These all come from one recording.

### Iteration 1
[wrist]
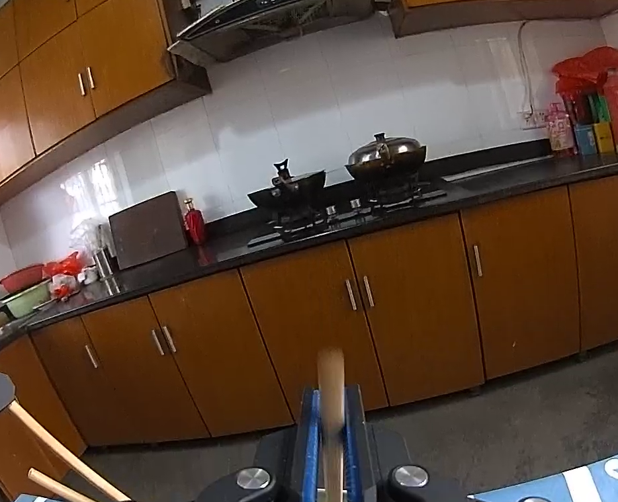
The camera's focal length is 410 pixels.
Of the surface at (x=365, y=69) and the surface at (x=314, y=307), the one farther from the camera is the surface at (x=365, y=69).
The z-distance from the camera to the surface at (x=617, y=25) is 1.31 metres.
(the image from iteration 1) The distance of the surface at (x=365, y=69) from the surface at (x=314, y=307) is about 1.08 metres.
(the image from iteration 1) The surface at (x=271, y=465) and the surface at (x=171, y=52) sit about 1.65 metres from each other.

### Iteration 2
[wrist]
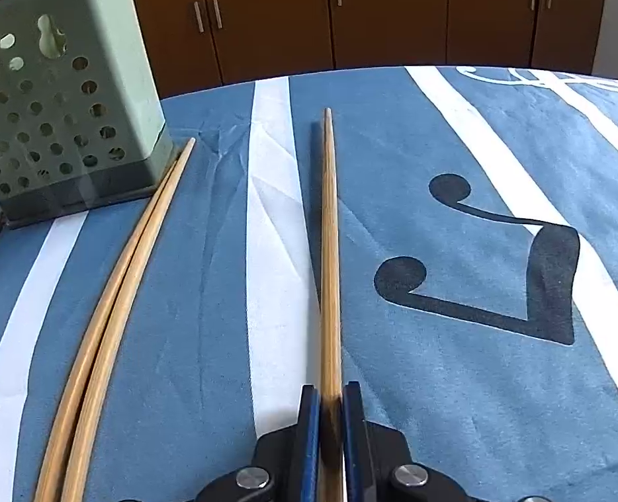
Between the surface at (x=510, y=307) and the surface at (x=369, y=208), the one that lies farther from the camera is the surface at (x=369, y=208).
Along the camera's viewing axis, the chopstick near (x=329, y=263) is 0.16 metres out.
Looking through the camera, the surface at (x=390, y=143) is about 0.24 metres away.
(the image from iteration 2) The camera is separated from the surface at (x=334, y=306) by 0.15 metres.
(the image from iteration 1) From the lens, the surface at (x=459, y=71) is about 1.64 metres away.
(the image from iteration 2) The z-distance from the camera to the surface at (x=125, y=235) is 0.20 metres.
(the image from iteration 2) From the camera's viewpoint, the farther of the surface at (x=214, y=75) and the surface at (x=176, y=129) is the surface at (x=214, y=75).
